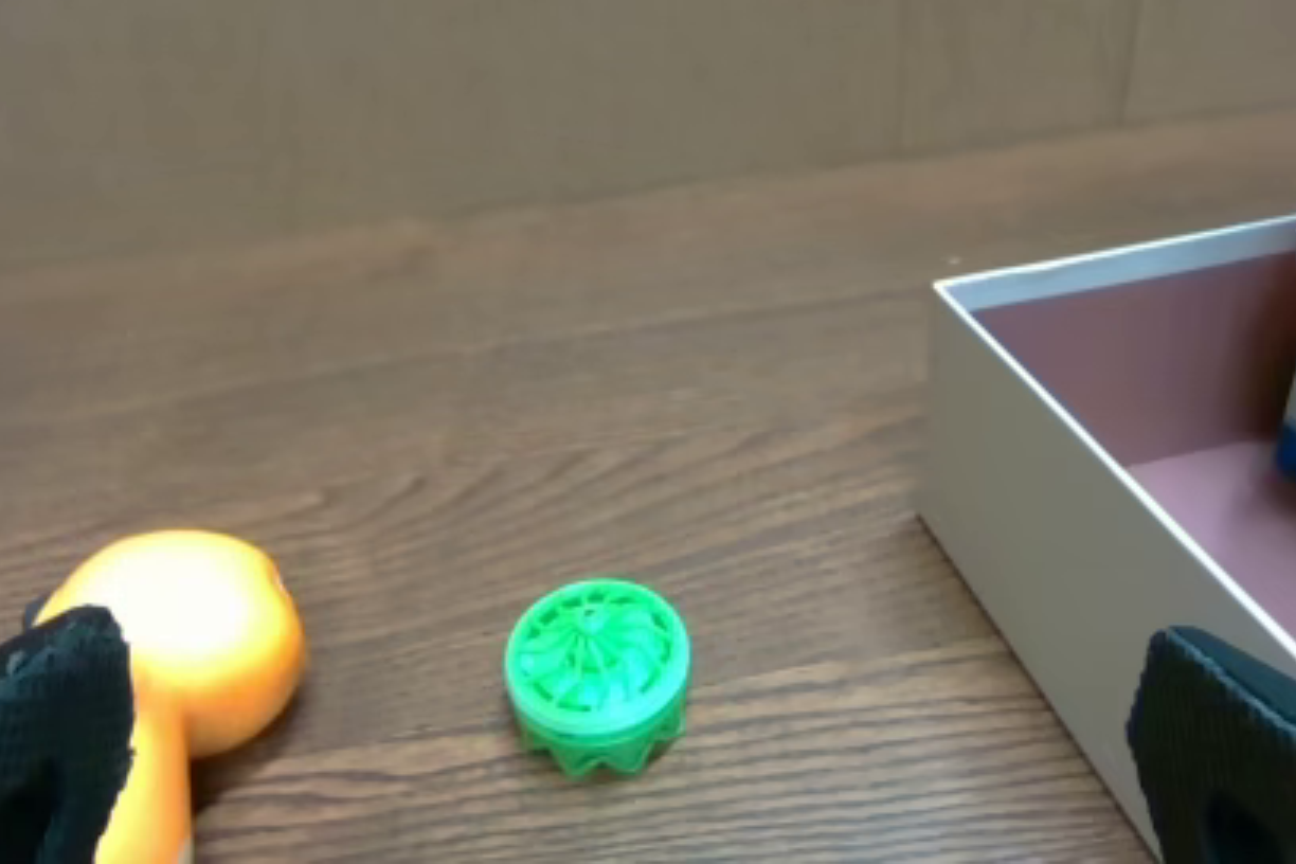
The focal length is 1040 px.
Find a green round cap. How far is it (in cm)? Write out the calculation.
Position in the image: (595, 643)
Edge pixels: (597, 579), (597, 763)
Span in the image = 763 - 579 = 184 px
Actual span ≈ 5.2 cm
Distance from the camera = focal length * actual span / span in the image = 1040 * 5.2 / 184 = 29.4 cm
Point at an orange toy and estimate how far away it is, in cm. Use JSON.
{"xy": [185, 582], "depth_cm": 27.2}
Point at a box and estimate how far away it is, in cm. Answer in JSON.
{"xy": [1113, 513], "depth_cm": 23.1}
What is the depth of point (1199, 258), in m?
0.327
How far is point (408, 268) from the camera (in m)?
0.547
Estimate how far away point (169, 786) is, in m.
0.241
